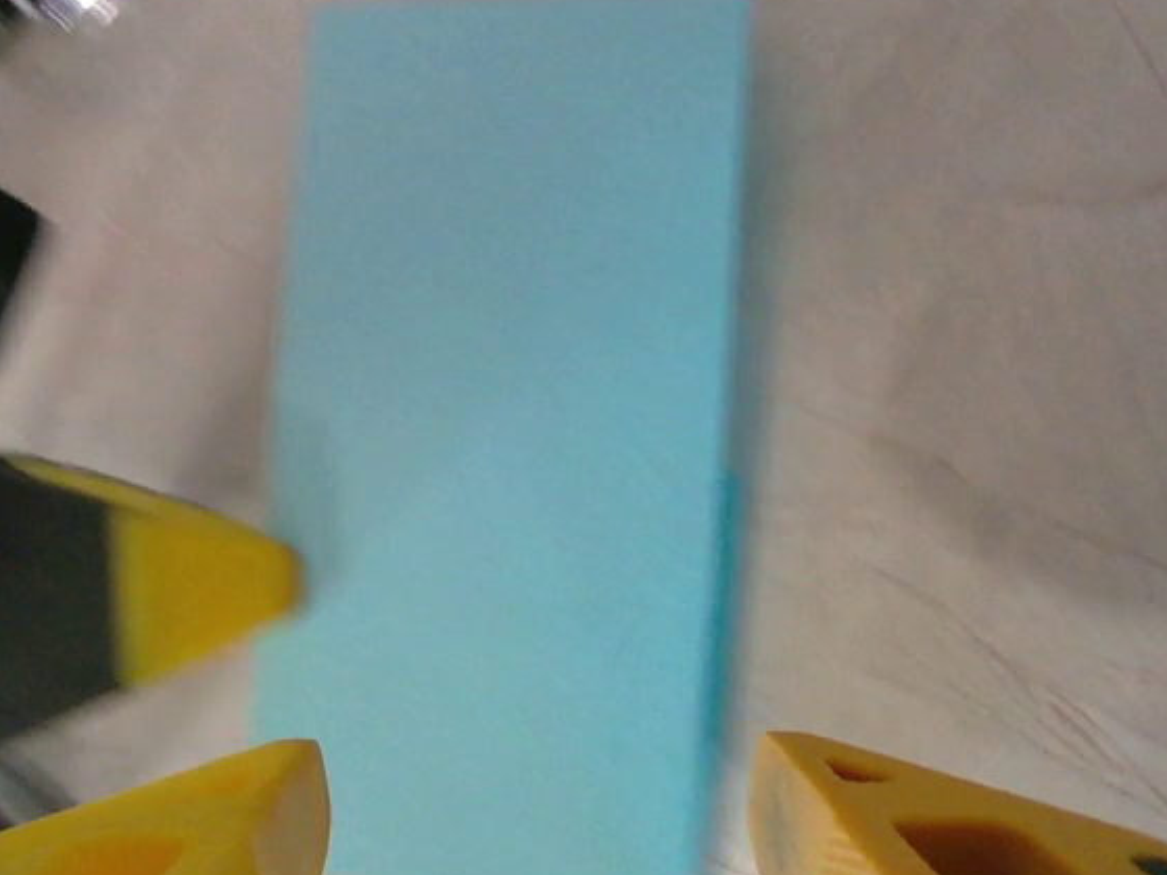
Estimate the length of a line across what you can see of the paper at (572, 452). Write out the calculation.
Real size: about 10.8 cm
Edge pixels: (273, 434), (751, 463)
Size in the image = sqrt((751 - 273)^2 + (463 - 434)^2) = 479 px
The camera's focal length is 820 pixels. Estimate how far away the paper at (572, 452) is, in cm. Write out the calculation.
Depth = focal length * real size / size in the image = 820 * 10.8 / 479 = 18.5 cm
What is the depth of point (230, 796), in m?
0.077
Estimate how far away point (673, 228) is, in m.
0.169
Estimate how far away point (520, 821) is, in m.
0.174
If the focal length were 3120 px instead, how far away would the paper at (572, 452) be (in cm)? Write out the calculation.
Depth = focal length * real size / size in the image = 3120 * 10.8 / 479 = 70.3 cm
